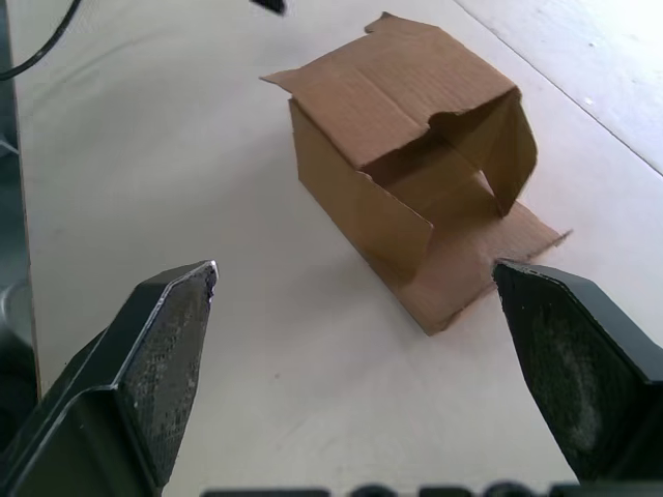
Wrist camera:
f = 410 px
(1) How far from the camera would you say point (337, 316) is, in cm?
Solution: around 20.6 cm
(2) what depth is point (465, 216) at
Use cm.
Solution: around 23.2 cm
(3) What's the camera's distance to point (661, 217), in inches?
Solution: around 9.0 in
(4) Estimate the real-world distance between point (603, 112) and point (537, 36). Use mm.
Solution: around 93 mm
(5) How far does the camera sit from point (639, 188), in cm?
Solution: around 23.9 cm
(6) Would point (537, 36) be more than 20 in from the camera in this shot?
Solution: no
